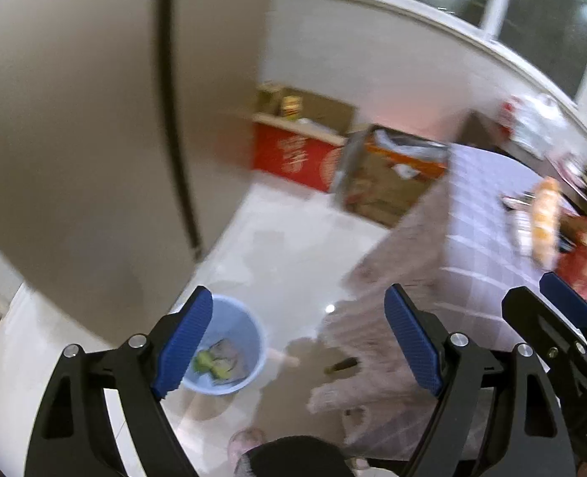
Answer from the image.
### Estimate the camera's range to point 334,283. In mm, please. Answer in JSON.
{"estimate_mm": 981}

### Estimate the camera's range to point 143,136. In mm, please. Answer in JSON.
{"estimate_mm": 416}

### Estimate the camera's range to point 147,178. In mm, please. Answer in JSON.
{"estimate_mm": 482}

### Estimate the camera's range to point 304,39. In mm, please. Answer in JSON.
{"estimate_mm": 923}

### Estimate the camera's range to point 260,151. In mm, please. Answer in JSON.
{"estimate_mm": 1199}

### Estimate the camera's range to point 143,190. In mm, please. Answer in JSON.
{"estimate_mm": 486}

